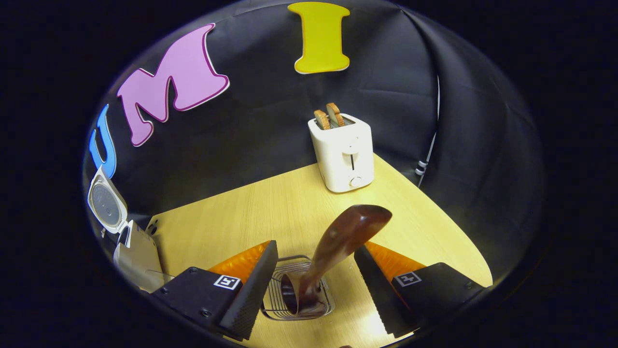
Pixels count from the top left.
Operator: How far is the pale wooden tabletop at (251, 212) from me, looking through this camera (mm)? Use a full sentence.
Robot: The distance between the lens and the pale wooden tabletop at (251, 212) is 382 millimeters.
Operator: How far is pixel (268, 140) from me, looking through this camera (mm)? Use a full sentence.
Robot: The distance between the lens and pixel (268, 140) is 409 millimeters.
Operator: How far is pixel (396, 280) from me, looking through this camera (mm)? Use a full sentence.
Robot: The distance between the lens and pixel (396, 280) is 60 millimeters.
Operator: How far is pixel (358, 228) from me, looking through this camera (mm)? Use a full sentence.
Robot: The distance between the lens and pixel (358, 228) is 79 millimeters.
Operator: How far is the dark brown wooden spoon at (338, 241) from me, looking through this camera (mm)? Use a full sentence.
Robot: The distance between the lens and the dark brown wooden spoon at (338, 241) is 86 millimeters.
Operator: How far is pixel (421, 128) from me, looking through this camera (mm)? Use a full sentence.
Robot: The distance between the lens and pixel (421, 128) is 422 millimeters.
